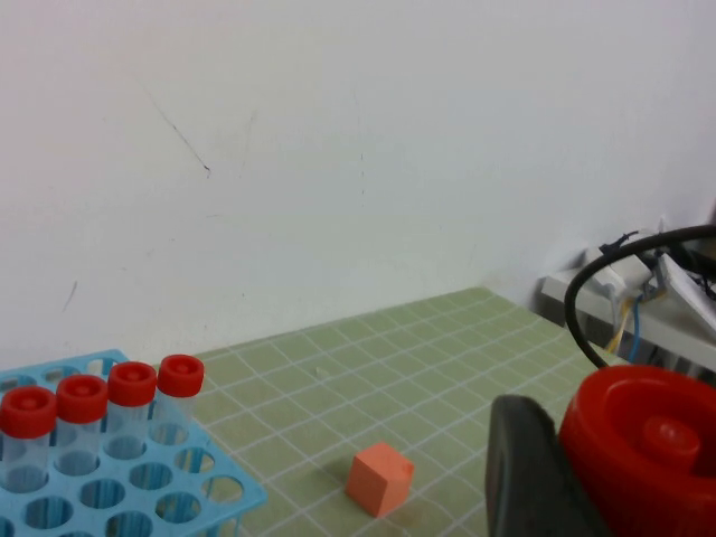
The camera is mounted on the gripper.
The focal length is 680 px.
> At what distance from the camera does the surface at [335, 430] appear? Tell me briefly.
Looks like 604 millimeters.
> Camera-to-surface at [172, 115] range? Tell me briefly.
Somewhere near 546 millimeters.
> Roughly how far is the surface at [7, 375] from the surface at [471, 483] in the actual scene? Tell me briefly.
Looks like 375 millimeters.
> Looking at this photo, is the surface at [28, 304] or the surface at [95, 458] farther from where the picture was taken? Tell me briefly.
The surface at [28, 304], by depth.
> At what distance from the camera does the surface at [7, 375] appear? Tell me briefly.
Approximately 498 millimeters.
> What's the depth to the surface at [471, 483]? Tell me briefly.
The camera is 579 millimeters from the surface at [471, 483].
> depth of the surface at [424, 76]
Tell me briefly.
About 737 millimeters.
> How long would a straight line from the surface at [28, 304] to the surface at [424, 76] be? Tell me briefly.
The distance is about 454 millimeters.
